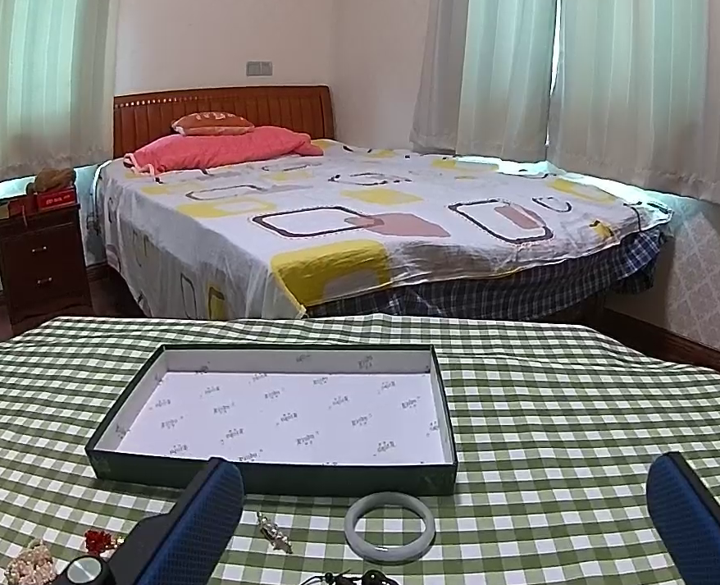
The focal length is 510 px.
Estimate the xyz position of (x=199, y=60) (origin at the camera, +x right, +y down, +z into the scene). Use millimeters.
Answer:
(-944, -1303, 2534)

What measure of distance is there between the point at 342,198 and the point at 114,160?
1.691 metres

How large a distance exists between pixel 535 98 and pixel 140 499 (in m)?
1.933

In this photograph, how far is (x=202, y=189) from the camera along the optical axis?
59.39 inches

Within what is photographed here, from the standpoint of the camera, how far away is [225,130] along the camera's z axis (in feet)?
7.664

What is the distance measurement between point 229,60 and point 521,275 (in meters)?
2.324

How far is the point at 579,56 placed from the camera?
5.260ft

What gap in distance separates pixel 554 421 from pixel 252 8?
2.926m

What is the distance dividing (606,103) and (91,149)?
2.322 metres

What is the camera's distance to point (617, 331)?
5.779ft

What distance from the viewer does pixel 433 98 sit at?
2.240 m

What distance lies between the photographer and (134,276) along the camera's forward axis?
64.64 inches

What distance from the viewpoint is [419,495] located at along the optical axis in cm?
38.4

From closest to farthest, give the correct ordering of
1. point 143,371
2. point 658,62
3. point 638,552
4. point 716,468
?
point 638,552, point 716,468, point 143,371, point 658,62

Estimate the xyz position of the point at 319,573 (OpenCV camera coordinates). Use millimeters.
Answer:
(-35, 194, 313)

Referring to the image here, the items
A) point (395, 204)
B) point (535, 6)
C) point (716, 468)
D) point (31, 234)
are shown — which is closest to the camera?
point (716, 468)

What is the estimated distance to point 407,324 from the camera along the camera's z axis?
29.20 inches

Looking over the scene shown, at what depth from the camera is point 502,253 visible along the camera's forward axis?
1056 mm

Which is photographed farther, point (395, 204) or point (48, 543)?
point (395, 204)

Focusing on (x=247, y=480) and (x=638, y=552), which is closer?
(x=638, y=552)

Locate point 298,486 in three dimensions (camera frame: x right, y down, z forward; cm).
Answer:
(-5.4, 15.4, 38.3)

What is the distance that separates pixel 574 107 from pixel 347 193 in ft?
3.213

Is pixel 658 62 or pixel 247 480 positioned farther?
pixel 658 62
